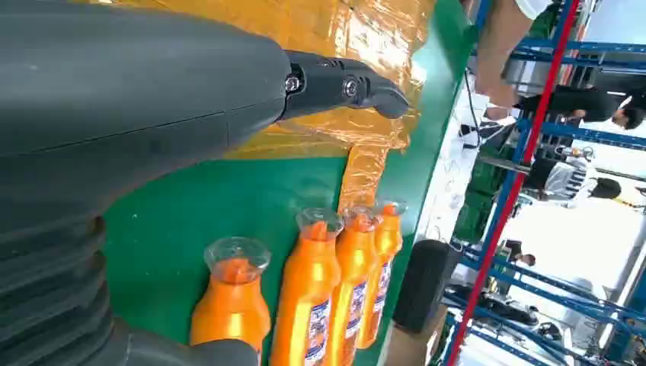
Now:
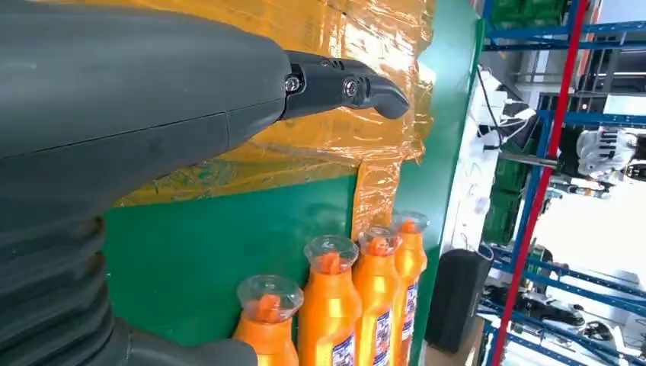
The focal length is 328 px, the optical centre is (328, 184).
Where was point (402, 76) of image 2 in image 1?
[396, 71]
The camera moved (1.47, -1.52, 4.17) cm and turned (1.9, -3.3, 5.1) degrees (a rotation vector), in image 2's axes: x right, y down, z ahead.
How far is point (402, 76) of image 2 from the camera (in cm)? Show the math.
Same point in image 1: (396, 71)
Lens distortion: small
With the camera's turn undone = (396, 71) rotated by (-1.9, 3.3, -5.1) degrees = (405, 75)
Disparity in x = 405 - 402 = 3 px, too small to triangulate
Depth by eye: about 47.9 cm
